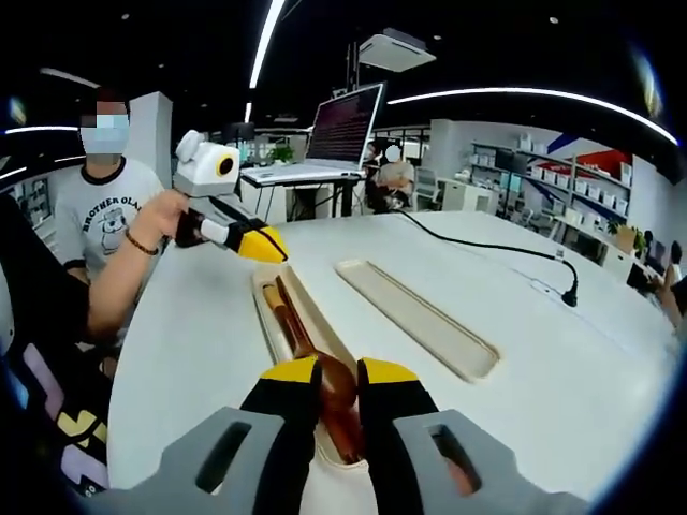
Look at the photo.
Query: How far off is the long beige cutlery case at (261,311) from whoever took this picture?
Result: ~9 inches
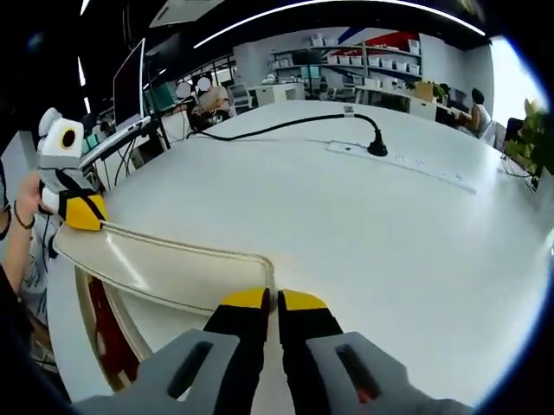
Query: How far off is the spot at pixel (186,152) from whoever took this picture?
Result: ~16 inches
